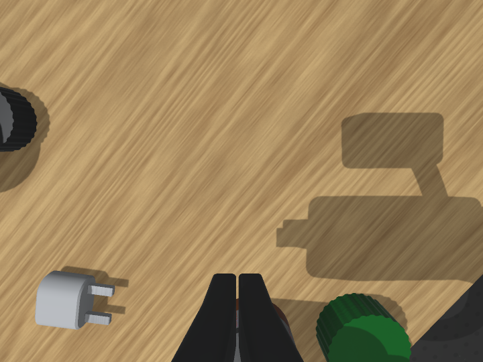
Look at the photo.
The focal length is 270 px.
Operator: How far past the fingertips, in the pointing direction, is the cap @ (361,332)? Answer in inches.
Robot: 2.5 in.
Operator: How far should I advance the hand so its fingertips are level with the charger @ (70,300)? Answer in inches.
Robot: 2.5 in.
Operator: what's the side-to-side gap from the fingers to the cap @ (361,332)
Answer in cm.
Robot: Right: 8.5 cm.
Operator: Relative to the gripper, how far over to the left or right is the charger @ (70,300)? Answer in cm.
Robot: Left: 11.2 cm.
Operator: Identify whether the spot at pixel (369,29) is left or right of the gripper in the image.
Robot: Right.
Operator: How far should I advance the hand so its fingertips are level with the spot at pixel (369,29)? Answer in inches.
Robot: 3.6 in.
